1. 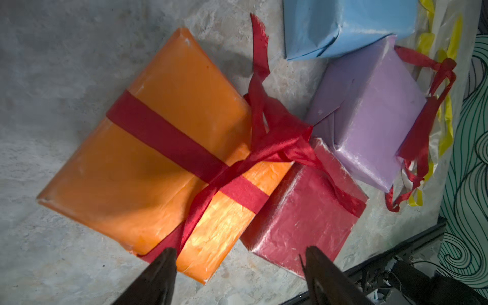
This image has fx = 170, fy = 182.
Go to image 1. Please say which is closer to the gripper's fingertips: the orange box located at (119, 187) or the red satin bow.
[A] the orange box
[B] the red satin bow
A
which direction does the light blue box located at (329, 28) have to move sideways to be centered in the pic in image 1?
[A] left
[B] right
A
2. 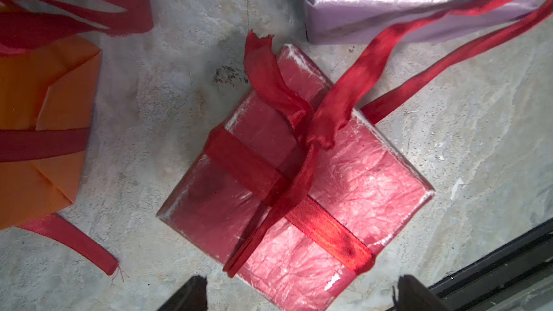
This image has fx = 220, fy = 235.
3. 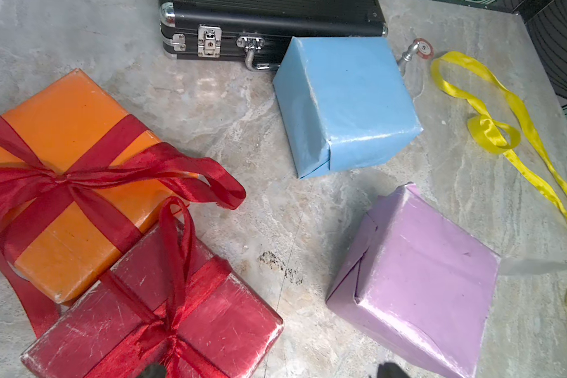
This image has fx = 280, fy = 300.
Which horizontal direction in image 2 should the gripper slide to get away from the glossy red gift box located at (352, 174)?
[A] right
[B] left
B
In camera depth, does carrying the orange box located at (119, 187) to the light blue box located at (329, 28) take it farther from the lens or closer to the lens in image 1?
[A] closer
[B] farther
B
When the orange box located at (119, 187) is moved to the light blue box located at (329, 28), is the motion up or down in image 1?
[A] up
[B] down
A
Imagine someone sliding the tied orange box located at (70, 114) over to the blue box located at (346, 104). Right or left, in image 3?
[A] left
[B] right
B
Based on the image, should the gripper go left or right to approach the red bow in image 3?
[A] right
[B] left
B
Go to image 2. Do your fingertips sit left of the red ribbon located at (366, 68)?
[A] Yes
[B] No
A
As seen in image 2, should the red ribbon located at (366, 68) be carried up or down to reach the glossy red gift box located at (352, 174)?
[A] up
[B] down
B
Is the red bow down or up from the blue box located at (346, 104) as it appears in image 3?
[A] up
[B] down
B
